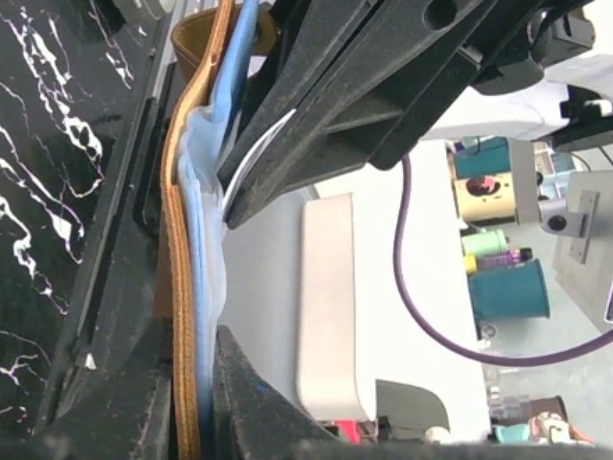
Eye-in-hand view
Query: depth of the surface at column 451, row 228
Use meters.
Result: 2.89
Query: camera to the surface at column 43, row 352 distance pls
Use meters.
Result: 0.33
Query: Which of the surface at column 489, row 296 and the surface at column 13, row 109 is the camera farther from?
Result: surface at column 489, row 296
